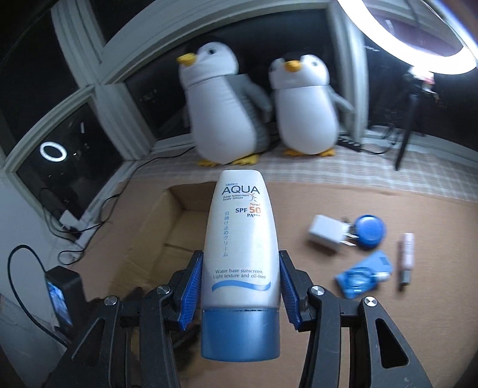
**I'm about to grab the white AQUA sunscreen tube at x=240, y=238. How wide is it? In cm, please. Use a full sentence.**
The estimated width of the white AQUA sunscreen tube at x=240, y=238 is 4.5 cm.

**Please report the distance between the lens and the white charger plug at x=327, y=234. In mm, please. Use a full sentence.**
Looking through the camera, the white charger plug at x=327, y=234 is about 217 mm away.

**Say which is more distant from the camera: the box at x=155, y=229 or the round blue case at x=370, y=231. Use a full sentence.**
In terms of distance to the camera, between the box at x=155, y=229 and the round blue case at x=370, y=231 the larger belongs to the box.

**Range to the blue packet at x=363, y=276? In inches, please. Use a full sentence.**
From the lens, the blue packet at x=363, y=276 is about 6.9 in away.

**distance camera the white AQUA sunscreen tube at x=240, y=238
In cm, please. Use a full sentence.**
The depth of the white AQUA sunscreen tube at x=240, y=238 is 10.5 cm.

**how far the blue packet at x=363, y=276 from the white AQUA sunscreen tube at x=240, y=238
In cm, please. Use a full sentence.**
From the blue packet at x=363, y=276 to the white AQUA sunscreen tube at x=240, y=238 it is 17.6 cm.

